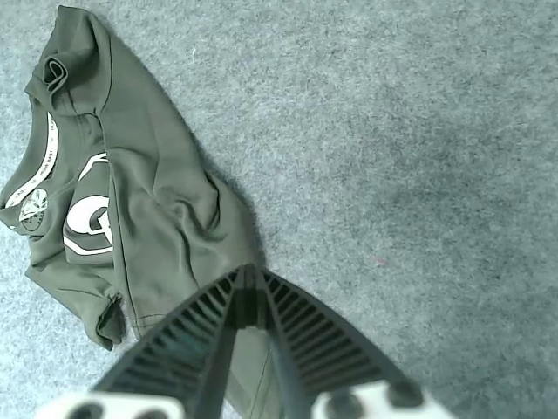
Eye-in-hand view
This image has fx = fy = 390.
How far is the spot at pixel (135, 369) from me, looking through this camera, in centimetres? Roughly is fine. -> 8 cm
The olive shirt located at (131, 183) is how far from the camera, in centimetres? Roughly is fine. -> 31 cm
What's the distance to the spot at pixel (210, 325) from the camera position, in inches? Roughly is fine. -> 4 in
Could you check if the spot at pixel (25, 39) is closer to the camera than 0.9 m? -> yes
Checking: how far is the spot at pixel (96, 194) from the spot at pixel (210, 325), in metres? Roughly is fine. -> 0.26 m
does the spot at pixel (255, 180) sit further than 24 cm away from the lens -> yes
